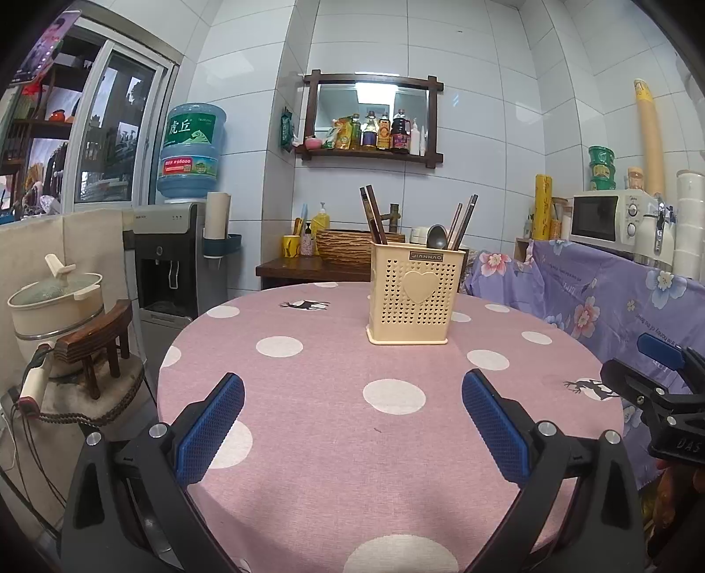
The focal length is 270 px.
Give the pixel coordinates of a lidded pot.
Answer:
[53,303]

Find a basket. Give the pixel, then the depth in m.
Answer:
(347, 248), 1.011 m

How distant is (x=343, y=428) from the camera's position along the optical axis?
234mm

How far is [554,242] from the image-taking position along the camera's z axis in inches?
38.43

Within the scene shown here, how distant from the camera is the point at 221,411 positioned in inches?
3.39

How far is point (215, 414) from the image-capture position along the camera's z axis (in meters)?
0.081

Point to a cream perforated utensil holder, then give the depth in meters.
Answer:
[414, 295], 0.400 meters

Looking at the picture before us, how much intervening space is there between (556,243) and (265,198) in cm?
129.7

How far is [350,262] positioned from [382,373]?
2.427 ft

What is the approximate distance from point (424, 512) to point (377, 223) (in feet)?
1.133

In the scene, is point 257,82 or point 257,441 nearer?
point 257,441

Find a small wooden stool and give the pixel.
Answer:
(97, 339)

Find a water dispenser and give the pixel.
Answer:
[172,264]

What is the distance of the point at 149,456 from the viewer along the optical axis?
0.158 feet

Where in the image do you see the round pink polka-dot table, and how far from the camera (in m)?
[334, 440], 0.216 m

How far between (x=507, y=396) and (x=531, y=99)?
1842 millimetres

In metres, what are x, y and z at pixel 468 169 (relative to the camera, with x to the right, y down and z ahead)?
(0.630, -0.695, 1.271)

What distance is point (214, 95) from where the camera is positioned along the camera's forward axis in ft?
2.878

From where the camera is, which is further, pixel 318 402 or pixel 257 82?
pixel 257 82

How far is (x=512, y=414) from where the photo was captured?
7.2cm

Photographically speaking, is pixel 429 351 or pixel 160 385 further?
pixel 429 351

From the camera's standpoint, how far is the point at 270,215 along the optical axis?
43.76 inches

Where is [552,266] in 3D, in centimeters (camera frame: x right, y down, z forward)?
(90.5, -13.5, 97.9)
